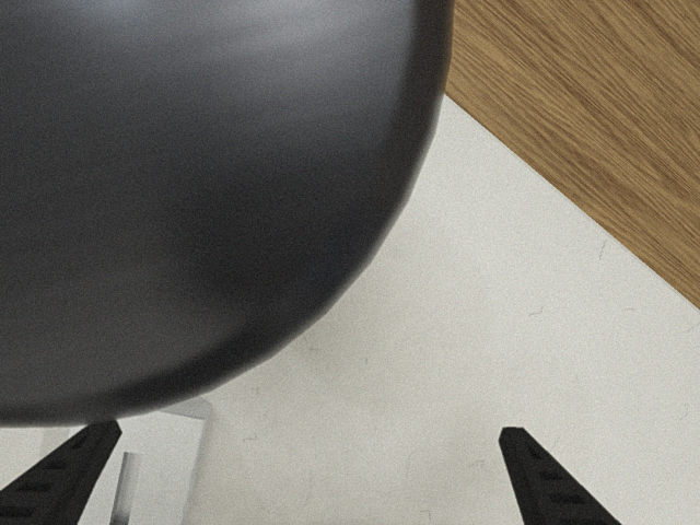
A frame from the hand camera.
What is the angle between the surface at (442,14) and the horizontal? 45°.
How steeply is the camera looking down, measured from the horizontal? 80°.
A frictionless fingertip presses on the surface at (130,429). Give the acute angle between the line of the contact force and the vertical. 0°.
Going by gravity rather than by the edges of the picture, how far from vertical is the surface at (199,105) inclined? 90°.
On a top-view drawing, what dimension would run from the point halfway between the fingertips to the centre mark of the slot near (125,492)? 8 cm.
